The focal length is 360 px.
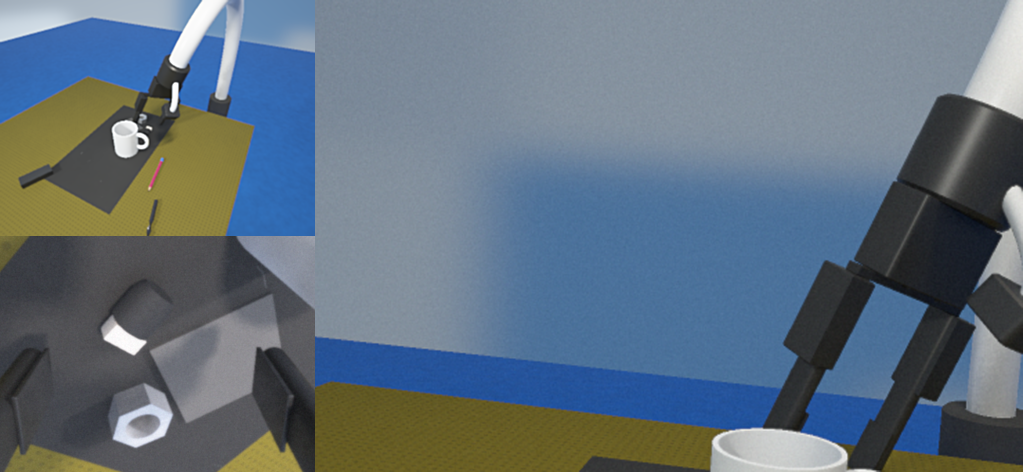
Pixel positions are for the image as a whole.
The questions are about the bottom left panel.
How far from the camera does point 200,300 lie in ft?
0.613

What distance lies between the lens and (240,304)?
7.75 inches

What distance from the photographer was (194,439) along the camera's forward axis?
0.877 feet

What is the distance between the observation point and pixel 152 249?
0.160 m

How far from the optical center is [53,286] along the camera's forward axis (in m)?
0.159

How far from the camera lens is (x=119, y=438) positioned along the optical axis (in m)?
0.214

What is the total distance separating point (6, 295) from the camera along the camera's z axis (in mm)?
155

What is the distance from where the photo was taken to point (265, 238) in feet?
0.449
